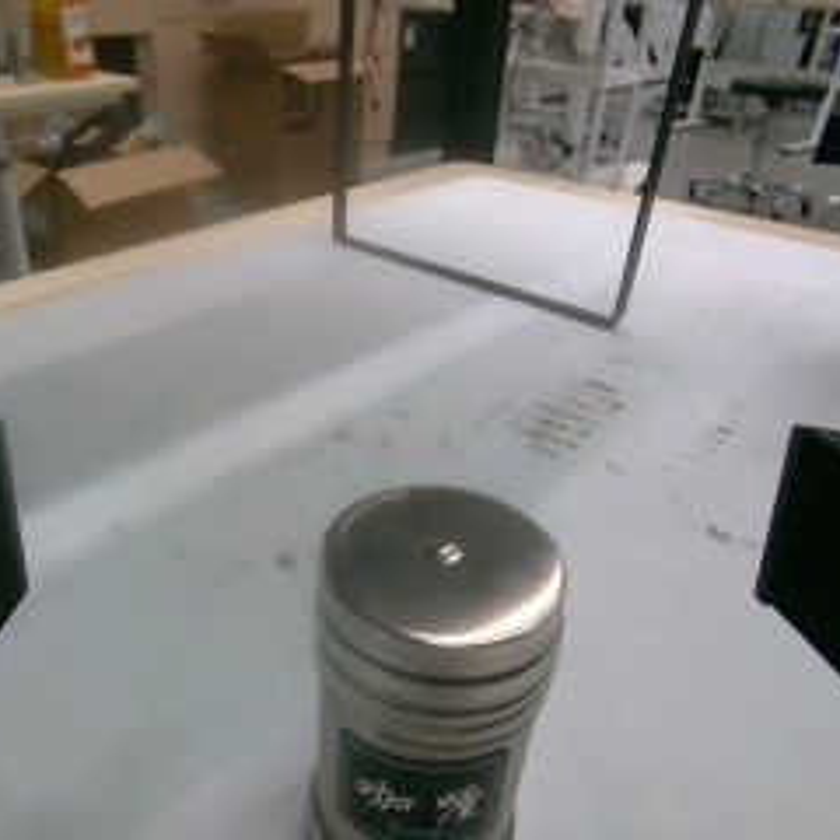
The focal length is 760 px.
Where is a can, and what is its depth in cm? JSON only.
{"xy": [439, 659], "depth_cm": 11.0}
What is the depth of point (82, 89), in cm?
131.8
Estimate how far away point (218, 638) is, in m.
0.213
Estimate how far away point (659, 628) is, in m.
0.218
